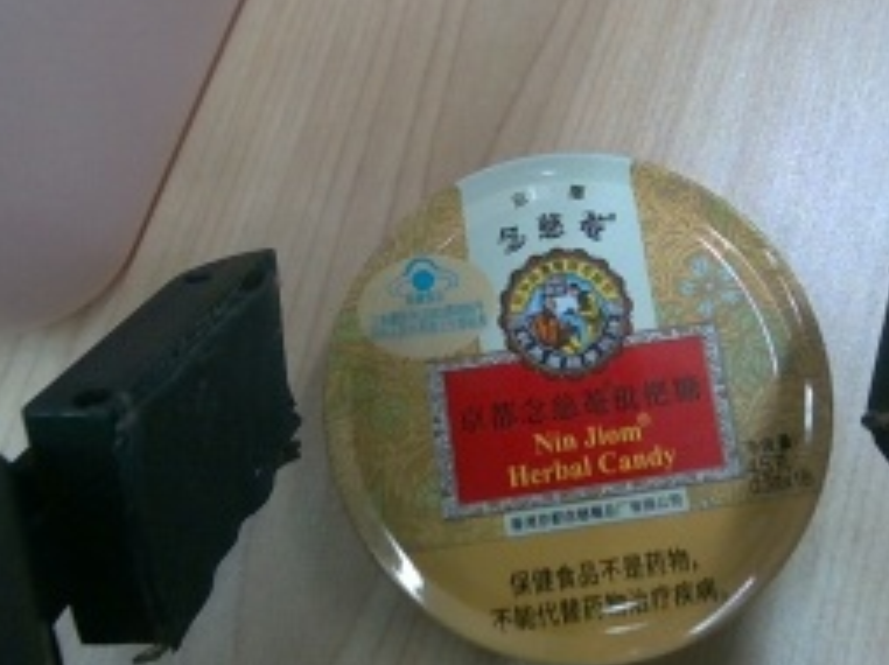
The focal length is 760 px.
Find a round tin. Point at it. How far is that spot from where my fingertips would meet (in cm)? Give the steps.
Where the fingertips would meet: at (575, 324), depth ≈ 11.4 cm
Round tin: at (579, 372), depth ≈ 10.5 cm
Ahead = object depth − fingertip depth = 10.5 − 11.4 = -0.9 cm
Right of the fingertips ≈ 0.0 cm
Down from the fingertips ≈ 0.6 cm
Distance = √(ahead² + right² + down²) = √((-0.9)² + 0.0² + 0.6²) = 1.1 cm
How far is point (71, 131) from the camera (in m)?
0.102
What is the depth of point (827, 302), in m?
0.129
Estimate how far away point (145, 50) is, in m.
0.113
